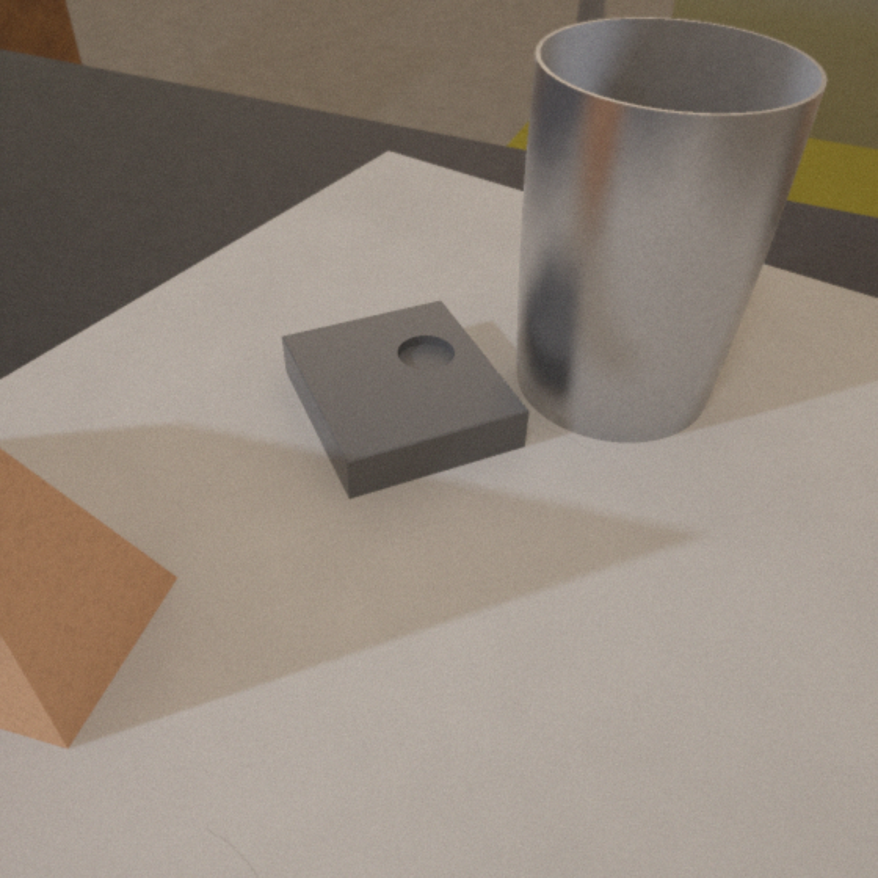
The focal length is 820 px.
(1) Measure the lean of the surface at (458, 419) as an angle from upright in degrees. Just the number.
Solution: 89
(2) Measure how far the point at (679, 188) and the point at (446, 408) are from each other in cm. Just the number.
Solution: 9.1
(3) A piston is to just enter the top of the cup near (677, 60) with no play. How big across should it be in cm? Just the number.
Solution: 7.2
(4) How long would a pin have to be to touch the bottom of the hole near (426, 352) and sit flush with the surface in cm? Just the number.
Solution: 0.4
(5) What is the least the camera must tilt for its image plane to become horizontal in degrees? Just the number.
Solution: 47
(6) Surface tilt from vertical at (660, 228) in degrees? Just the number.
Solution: 1
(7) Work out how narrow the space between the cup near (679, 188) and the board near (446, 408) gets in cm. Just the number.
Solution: 1.0
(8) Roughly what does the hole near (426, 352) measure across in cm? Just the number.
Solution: 1.9
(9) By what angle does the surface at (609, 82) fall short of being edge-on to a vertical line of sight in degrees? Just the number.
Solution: 1
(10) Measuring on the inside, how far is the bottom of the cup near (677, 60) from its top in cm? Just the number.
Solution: 10.3
